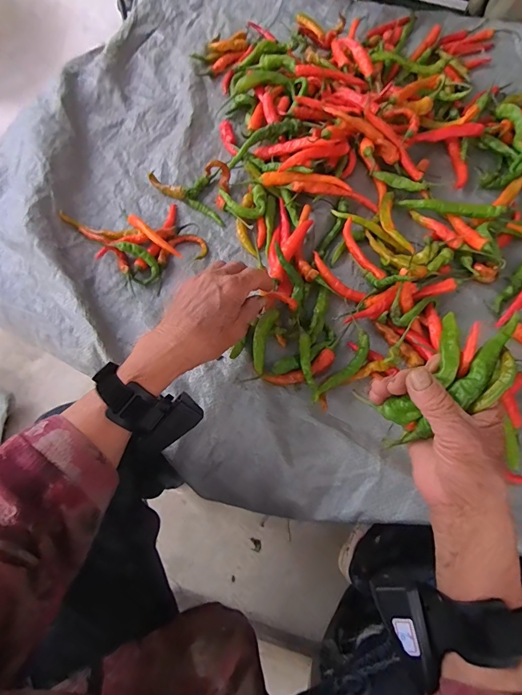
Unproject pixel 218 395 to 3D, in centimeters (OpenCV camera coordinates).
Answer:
(-4.5, 5.1, 39.4)

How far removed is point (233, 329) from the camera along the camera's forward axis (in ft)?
1.114

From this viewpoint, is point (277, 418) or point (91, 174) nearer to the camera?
point (277, 418)

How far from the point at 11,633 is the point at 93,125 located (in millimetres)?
637

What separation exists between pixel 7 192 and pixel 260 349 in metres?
0.433

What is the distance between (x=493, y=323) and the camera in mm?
424

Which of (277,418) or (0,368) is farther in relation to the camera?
(0,368)

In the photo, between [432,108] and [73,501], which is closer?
[73,501]

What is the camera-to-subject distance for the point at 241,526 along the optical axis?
73.6cm

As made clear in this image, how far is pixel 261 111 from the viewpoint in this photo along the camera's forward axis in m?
0.533

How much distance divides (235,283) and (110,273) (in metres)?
0.221

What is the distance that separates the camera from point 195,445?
1.259 feet

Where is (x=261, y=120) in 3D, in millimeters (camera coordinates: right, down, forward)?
(1, -327, 534)

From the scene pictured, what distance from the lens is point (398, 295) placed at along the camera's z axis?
0.410 metres

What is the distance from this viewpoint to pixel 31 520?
0.886 feet

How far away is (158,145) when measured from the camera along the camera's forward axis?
1.829ft

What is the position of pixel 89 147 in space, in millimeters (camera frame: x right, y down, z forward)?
(-256, -299, 555)

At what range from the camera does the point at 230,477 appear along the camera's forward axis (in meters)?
0.380

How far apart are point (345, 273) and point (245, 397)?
199 mm

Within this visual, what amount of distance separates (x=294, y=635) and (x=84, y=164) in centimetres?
84.1

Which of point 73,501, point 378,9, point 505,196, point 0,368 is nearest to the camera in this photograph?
point 73,501

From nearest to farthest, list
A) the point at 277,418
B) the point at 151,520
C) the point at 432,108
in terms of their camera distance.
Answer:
1. the point at 277,418
2. the point at 151,520
3. the point at 432,108

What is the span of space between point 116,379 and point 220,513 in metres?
0.536
